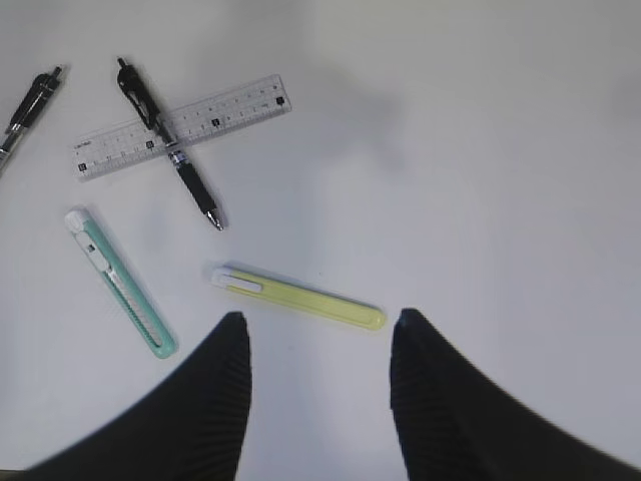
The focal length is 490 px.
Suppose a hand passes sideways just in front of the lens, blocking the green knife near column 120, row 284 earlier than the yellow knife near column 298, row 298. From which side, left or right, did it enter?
left
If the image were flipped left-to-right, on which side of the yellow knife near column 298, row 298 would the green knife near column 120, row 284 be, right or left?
right
